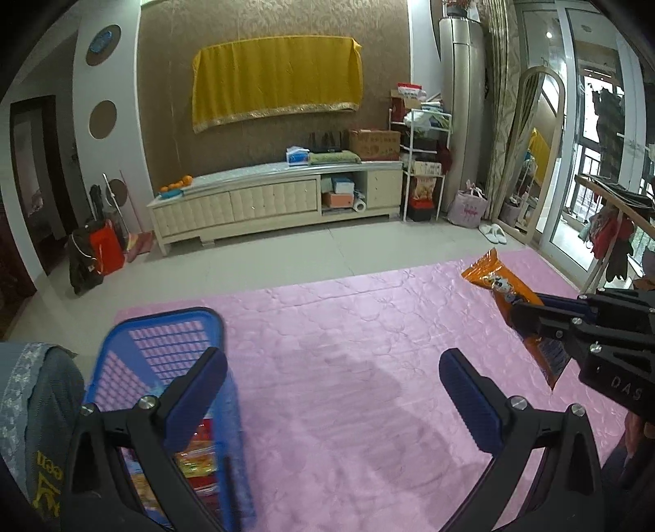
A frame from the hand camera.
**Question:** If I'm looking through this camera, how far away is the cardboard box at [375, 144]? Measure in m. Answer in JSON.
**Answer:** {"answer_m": 1.5}

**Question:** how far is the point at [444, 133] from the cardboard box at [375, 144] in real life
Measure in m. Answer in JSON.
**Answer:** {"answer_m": 0.5}

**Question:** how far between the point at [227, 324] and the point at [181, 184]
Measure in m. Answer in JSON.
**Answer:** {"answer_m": 1.4}

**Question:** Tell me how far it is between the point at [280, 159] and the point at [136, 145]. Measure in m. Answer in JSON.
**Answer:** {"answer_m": 1.1}

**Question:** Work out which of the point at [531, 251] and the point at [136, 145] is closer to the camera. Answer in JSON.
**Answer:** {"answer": "point at [531, 251]"}

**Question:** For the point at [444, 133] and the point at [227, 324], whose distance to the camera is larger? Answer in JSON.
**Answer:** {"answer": "point at [444, 133]"}

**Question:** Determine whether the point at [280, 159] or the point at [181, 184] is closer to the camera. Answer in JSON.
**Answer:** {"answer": "point at [181, 184]"}

